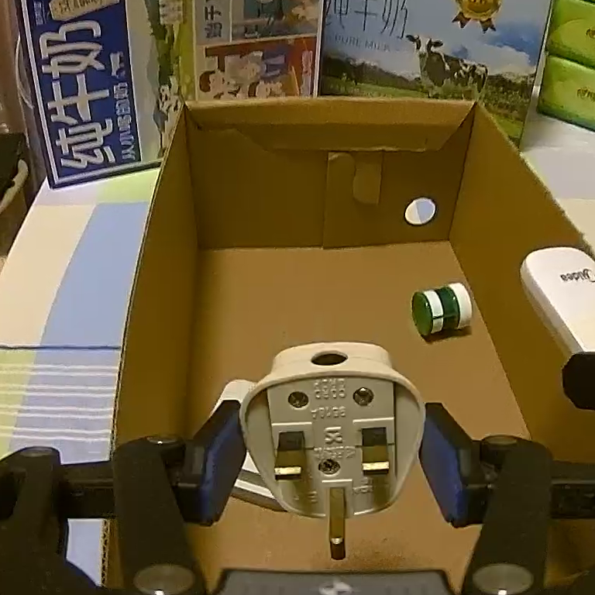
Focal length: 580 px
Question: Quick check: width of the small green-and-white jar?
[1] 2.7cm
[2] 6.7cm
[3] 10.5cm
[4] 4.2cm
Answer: [4] 4.2cm

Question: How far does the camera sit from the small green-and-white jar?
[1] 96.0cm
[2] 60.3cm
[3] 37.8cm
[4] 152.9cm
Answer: [3] 37.8cm

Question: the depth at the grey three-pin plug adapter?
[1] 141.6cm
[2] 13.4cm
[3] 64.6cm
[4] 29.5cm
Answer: [2] 13.4cm

